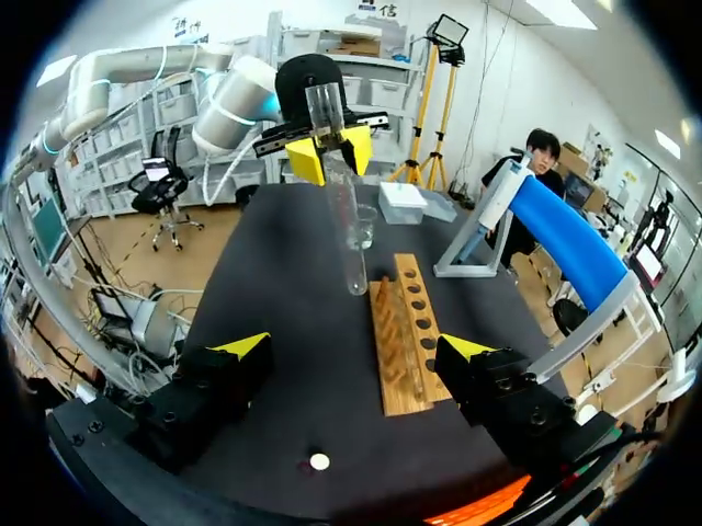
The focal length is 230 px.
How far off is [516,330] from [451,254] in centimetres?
21.3

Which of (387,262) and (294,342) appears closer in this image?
(294,342)

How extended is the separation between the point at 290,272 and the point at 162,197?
1.527 metres

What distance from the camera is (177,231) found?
1.676 m

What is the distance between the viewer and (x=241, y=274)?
427 millimetres

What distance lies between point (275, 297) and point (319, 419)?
8.89 inches

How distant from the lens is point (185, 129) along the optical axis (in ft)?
5.446

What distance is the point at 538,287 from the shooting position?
1.564 m

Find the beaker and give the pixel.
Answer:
(362, 229)

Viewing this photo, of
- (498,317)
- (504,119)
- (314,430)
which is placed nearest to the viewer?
(314,430)

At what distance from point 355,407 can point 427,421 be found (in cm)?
10.3

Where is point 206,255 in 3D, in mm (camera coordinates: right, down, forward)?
(-1131, 0, 1503)

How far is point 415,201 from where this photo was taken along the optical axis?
583 mm

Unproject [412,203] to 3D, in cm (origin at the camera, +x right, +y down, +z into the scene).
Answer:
(14.8, -13.6, 57.5)

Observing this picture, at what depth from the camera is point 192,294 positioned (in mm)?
1227

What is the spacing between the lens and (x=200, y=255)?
1.493 m

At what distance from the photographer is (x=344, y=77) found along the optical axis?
1334mm

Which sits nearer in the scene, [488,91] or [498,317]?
[498,317]
